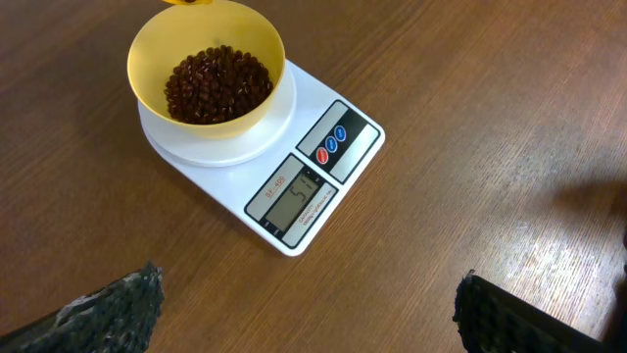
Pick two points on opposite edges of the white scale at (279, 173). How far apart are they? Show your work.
True span ≈ 15.2 cm
Edge pixels: (208, 193), (302, 70)
Span in pixels = √((302 − 208)² + (193 − 70)²) = 155 px
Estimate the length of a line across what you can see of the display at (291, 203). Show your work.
True span ≈ 5.1 cm
Edge pixels: (274, 225), (310, 179)
Span in pixels = √((310 − 274)² + (225 − 179)²) = 58 px
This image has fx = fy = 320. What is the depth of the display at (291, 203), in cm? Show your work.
Depth = focal length × true span / span in pixels = 320 × 5.1 / 58 = 28.1 cm
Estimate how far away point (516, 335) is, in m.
0.072
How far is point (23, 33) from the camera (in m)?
0.345
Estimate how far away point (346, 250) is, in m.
0.289
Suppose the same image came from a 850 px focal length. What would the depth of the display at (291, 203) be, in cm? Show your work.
Depth = focal length × true span / span in pixels = 850 × 5.1 / 58 = 74.7 cm
